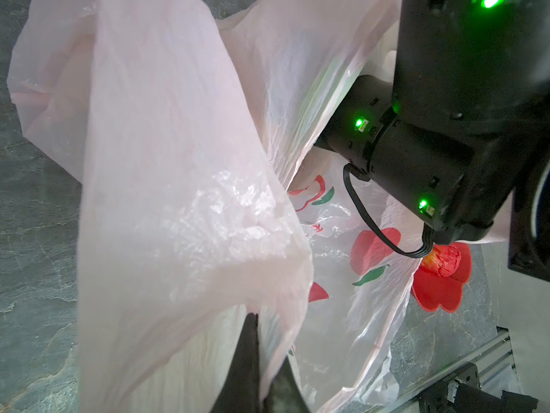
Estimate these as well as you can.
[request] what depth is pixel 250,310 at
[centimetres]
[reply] 8.9
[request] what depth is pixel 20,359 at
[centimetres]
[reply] 17.1
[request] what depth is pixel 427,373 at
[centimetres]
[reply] 44.1
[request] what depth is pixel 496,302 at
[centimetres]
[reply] 64.4
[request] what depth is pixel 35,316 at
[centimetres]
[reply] 17.8
